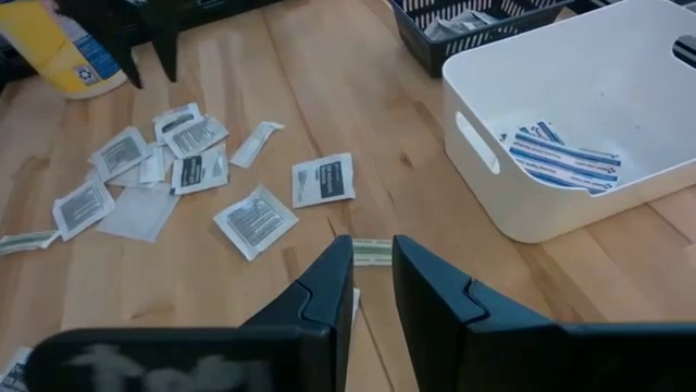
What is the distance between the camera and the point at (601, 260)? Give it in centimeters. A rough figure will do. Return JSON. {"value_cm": 24}
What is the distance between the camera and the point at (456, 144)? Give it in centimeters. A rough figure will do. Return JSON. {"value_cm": 29}
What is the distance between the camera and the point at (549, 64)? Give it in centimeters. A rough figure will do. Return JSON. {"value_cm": 30}
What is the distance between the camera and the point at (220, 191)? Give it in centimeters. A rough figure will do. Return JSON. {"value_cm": 33}
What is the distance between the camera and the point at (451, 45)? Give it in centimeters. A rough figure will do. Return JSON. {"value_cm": 34}
